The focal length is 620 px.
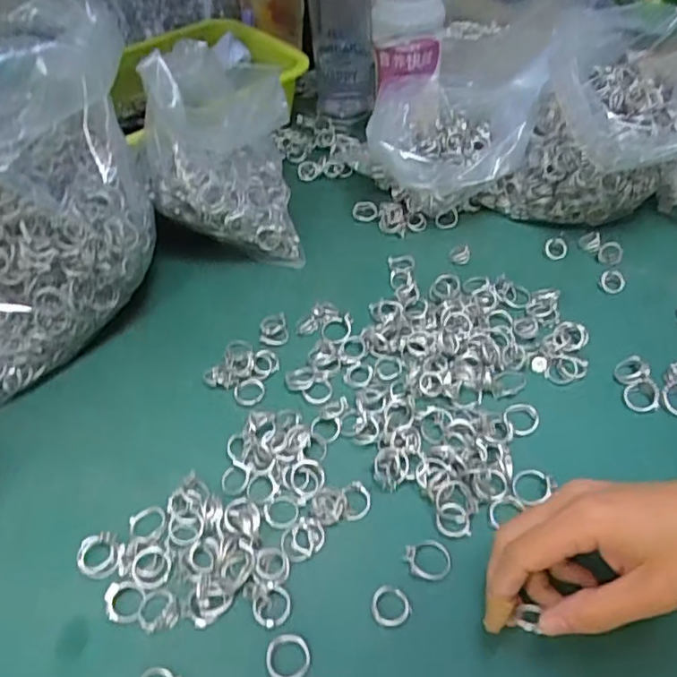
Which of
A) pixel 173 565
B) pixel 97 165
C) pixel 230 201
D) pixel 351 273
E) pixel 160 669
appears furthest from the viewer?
pixel 351 273

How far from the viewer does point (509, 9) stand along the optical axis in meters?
0.766

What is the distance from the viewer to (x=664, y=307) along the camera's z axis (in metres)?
0.473

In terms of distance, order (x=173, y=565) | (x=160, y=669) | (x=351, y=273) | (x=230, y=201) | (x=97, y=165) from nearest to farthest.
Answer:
(x=160, y=669)
(x=173, y=565)
(x=97, y=165)
(x=230, y=201)
(x=351, y=273)

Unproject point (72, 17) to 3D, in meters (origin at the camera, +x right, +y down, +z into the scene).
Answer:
(-0.172, -0.207, 0.398)

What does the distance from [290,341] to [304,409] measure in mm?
69

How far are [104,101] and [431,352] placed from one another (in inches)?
11.07

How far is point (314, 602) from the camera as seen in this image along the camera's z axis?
0.340m

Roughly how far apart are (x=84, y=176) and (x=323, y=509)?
0.273 metres

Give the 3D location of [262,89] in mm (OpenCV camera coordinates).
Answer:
(-68, -223, 551)

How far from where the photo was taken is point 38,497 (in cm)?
39.1

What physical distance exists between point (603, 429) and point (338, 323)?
205mm

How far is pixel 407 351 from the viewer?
457mm

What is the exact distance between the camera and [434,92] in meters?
0.596

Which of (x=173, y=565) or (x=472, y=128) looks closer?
(x=173, y=565)

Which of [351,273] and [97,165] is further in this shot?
[351,273]

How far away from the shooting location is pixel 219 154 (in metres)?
0.510

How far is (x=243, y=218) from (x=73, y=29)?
17.5 centimetres

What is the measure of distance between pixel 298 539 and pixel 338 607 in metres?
0.046

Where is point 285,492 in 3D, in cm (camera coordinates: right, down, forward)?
(-3.3, 9.7, 38.7)

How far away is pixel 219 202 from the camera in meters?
0.500

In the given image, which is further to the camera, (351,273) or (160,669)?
(351,273)

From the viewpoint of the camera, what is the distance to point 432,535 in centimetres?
36.2
